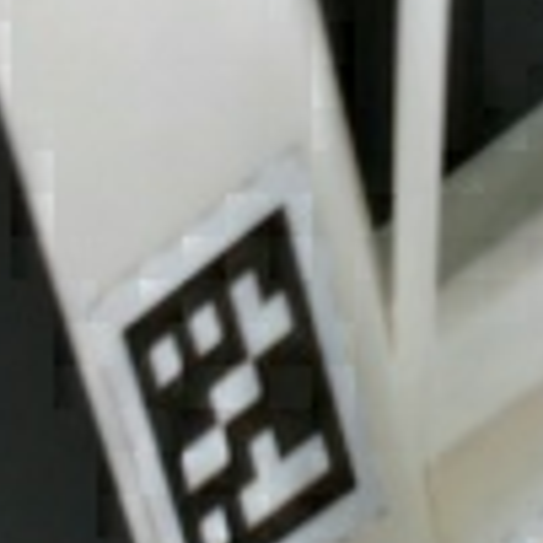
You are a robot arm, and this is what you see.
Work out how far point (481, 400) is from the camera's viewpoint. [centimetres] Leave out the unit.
9.8
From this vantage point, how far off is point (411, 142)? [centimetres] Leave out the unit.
9.6
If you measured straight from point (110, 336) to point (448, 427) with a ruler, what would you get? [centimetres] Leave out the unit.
3.9
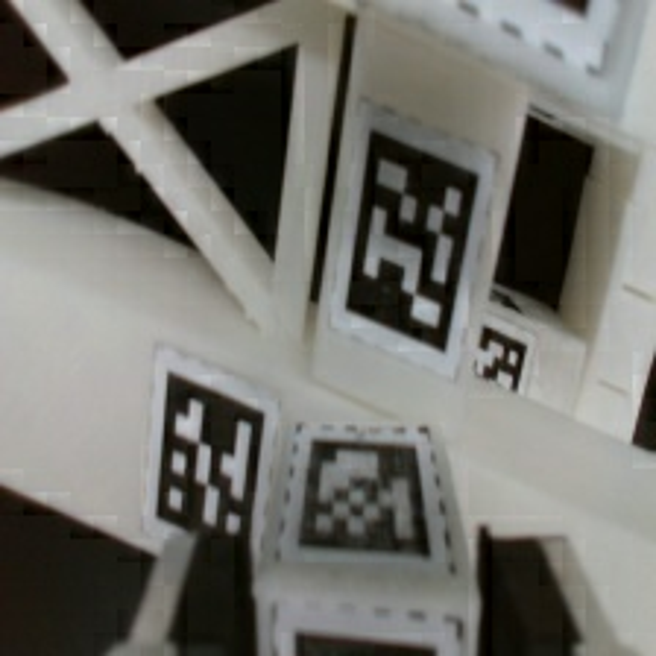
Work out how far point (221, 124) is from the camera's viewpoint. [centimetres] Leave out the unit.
18.2
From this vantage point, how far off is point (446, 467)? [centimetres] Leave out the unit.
7.6
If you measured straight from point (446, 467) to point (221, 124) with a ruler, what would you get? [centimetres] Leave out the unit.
13.6
